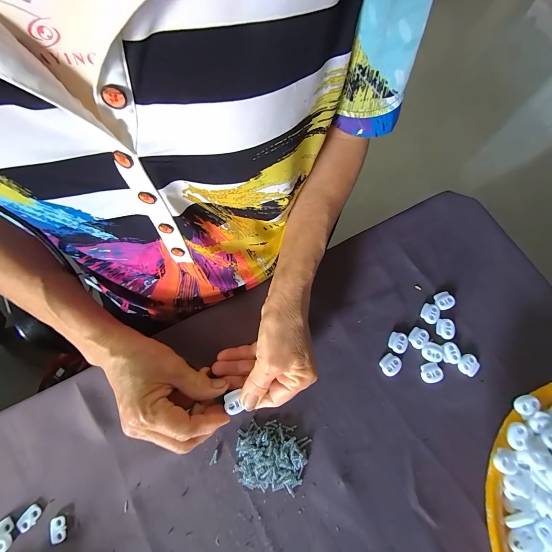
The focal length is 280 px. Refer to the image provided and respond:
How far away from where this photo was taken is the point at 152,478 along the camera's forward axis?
0.257 m

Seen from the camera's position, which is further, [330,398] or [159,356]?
[330,398]

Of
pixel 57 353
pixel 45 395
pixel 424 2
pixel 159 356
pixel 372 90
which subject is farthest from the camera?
pixel 57 353

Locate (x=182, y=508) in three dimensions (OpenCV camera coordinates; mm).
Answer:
(-84, 209, 252)

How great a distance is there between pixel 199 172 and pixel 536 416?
34.1 cm

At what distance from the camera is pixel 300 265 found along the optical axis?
0.249 meters

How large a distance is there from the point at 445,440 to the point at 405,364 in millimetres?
79

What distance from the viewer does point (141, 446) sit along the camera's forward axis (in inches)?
10.40

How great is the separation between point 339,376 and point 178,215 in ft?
0.728

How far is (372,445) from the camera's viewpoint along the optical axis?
276 millimetres

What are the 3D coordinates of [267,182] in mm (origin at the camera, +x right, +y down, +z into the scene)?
(-6, -67, 201)

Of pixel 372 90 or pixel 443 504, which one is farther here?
pixel 443 504

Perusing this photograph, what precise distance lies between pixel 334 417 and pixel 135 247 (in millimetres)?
245

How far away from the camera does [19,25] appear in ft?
0.372

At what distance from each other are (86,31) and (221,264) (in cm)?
17.9

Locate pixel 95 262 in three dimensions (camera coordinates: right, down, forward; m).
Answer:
(-0.172, -0.013, 0.268)

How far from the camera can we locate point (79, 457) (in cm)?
26.2

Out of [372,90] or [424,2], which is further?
[372,90]

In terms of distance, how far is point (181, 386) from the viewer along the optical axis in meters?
0.246

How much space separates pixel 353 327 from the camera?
0.310m

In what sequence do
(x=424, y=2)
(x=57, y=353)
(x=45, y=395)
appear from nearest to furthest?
(x=424, y=2)
(x=45, y=395)
(x=57, y=353)

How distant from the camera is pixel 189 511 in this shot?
25.2cm

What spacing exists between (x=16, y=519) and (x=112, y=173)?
12.24 inches
